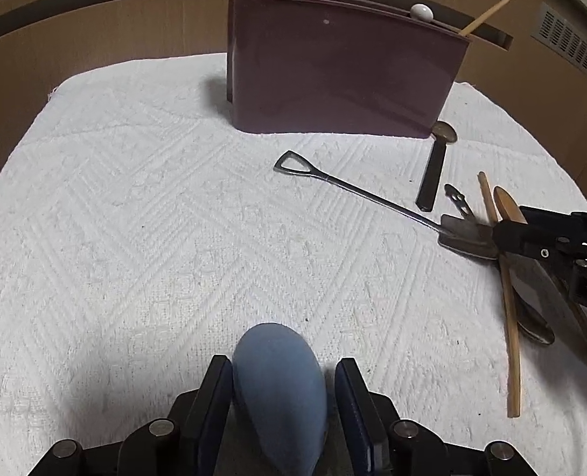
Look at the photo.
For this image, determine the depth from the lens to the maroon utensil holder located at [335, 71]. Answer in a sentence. The camera is 21.0 centimetres from the maroon utensil holder located at [335, 71].
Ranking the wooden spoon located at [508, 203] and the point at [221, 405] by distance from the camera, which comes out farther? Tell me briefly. I'd go with the wooden spoon located at [508, 203].
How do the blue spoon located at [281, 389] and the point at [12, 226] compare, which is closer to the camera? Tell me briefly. That would be the blue spoon located at [281, 389].
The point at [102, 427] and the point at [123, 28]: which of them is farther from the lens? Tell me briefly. I think the point at [123, 28].
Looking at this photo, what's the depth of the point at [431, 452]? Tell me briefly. Roughly 6.1 centimetres.
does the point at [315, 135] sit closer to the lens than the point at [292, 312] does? no
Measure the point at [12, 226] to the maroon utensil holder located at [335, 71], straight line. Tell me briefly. My estimate is 23.4 centimetres.
